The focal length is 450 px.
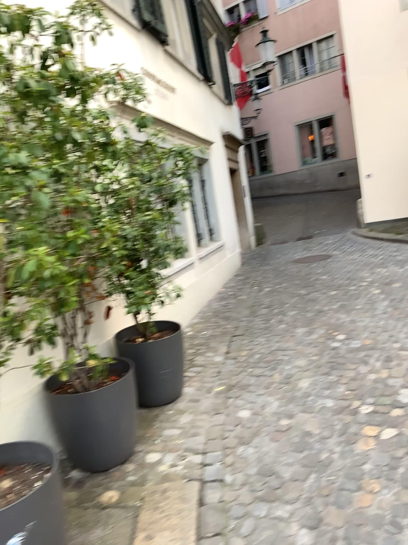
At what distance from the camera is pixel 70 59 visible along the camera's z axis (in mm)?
1855

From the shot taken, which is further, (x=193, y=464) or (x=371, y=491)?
(x=193, y=464)

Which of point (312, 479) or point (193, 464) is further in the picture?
point (193, 464)

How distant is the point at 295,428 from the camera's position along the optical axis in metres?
2.83

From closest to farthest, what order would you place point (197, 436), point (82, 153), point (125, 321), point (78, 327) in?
1. point (82, 153)
2. point (78, 327)
3. point (197, 436)
4. point (125, 321)

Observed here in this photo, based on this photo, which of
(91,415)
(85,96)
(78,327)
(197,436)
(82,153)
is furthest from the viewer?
(197,436)

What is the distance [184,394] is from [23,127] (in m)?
2.41

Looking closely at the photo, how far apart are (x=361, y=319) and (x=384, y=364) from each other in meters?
1.14

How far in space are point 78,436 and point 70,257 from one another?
1120mm

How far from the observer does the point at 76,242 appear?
6.86 ft

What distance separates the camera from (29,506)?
1.69 meters

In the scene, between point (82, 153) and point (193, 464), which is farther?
point (193, 464)

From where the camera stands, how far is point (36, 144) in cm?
180

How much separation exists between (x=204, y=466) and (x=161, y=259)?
130cm

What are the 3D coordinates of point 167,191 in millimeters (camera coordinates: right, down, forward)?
(-225, -483, 2777)

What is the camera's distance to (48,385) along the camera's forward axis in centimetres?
257

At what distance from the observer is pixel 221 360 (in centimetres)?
418

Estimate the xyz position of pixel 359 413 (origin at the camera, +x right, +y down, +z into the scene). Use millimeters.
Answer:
(974, 895, 2869)

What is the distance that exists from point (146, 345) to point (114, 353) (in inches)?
9.3

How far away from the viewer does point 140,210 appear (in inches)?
108

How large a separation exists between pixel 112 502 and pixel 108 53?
412cm

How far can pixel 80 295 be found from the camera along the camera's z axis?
276 centimetres

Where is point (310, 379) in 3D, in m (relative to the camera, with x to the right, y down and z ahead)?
(0.80, 0.82, 3.46)
